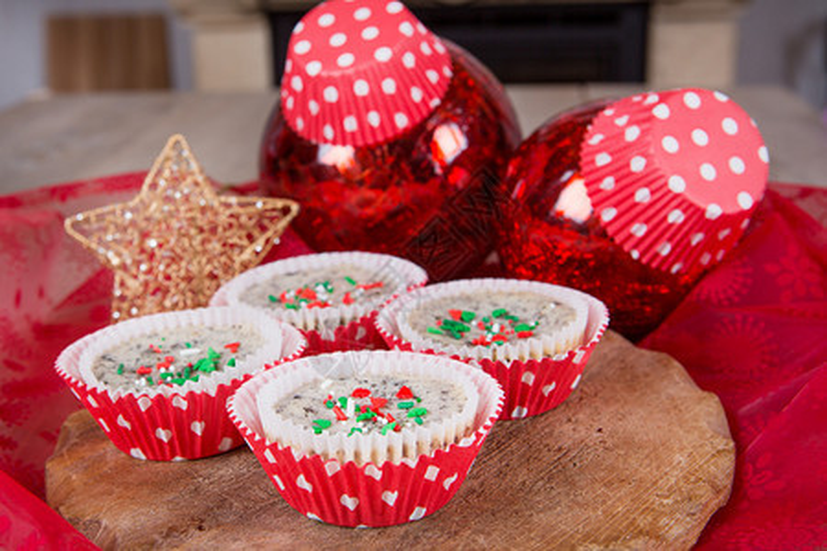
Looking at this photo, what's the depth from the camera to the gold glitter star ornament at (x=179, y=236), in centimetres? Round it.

48

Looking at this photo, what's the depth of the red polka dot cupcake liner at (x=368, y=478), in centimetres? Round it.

35

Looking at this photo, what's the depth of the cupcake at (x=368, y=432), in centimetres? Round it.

36

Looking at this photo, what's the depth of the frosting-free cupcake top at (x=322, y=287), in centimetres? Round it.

46

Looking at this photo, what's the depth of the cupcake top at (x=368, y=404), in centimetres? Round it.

37

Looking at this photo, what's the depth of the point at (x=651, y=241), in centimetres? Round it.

43

